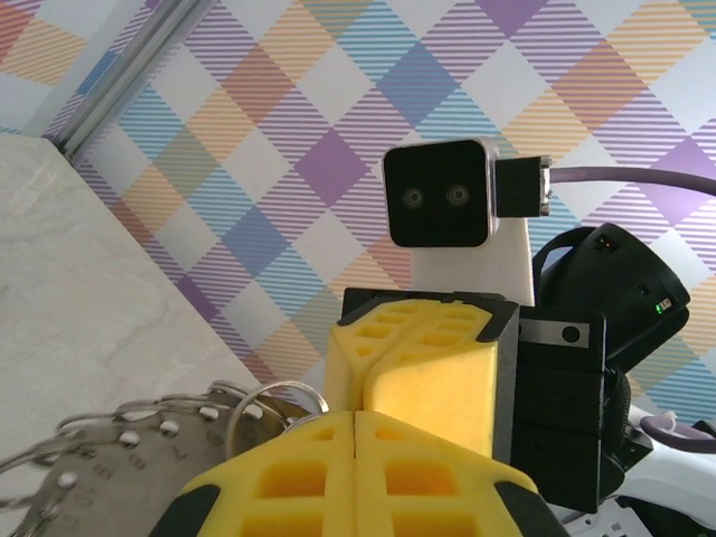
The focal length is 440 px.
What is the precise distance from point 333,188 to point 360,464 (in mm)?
643

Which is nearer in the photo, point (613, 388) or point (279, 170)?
point (613, 388)

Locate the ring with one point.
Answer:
[231, 432]

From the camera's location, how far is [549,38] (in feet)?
1.970

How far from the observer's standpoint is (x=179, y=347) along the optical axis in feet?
1.940

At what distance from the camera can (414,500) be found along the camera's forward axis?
0.060 meters

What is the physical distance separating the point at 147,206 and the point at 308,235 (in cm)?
29.0

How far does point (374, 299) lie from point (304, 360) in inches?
23.77

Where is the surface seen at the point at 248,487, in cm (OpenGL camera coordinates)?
(-1.5, -3.2, -6.4)

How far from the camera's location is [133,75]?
694 mm

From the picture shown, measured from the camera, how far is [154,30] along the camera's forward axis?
0.670 m

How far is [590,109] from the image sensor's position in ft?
1.988

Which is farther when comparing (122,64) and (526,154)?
(122,64)

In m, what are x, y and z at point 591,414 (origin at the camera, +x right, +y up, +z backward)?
(0.082, -0.049, -0.149)

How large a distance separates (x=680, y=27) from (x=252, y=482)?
758 millimetres

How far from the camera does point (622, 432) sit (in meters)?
0.253

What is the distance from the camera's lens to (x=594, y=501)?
141 millimetres

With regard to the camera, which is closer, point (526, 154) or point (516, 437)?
point (516, 437)
